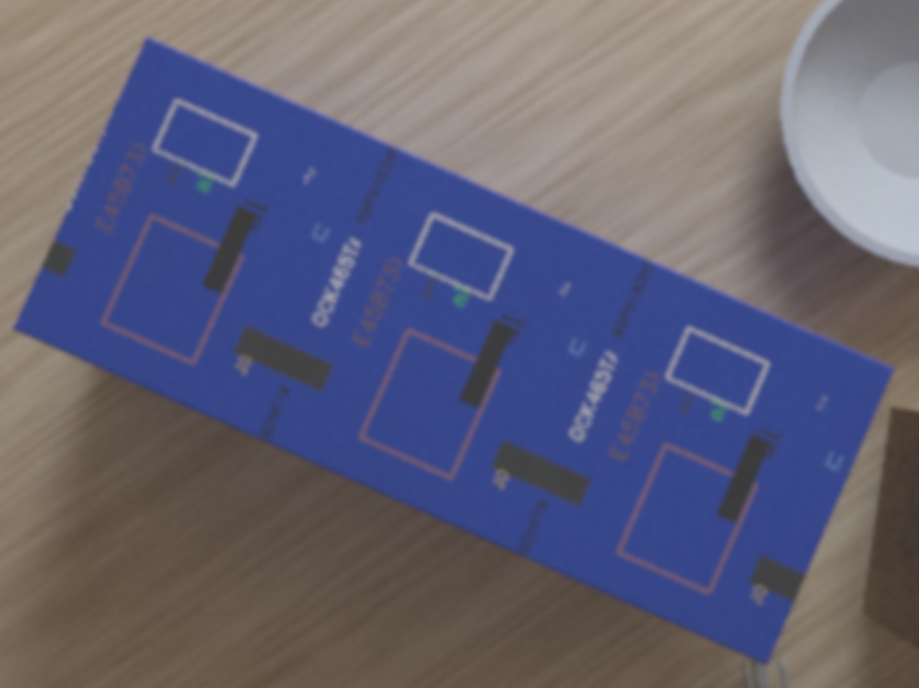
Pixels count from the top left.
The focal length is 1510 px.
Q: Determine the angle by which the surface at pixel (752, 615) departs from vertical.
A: 90°.
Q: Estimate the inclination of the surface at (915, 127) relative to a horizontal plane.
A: 0°.
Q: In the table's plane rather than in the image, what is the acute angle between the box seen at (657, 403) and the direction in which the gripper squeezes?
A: 25°.
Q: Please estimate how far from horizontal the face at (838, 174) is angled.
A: 34°.
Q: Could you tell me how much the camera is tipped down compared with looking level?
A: 89°.
